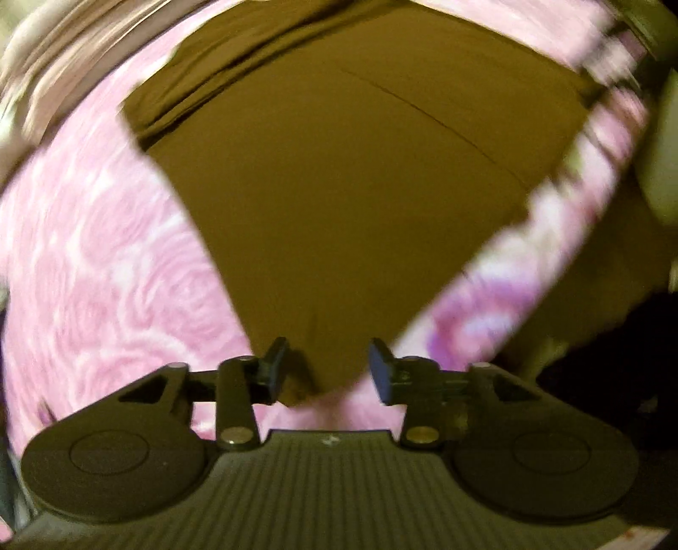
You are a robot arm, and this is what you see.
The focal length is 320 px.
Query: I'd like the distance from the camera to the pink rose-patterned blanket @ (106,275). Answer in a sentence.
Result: From where the picture was taken, the pink rose-patterned blanket @ (106,275) is about 0.255 m away.
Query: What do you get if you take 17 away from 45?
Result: Twenty-eight
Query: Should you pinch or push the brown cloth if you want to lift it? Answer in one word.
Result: Pinch
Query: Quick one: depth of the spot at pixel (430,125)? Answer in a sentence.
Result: The spot at pixel (430,125) has a depth from the camera of 0.237 m.
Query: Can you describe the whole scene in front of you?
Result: A brown piece of cloth is spread out over a pink and white flowered cover, with some folds along its far edge. Pale, bunched fabric is at the upper left, and a dark area lies off to the right. My two black gripper fingers are at the bottom of the view.
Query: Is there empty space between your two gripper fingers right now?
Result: Yes, my fingers are apart with a gap between them.
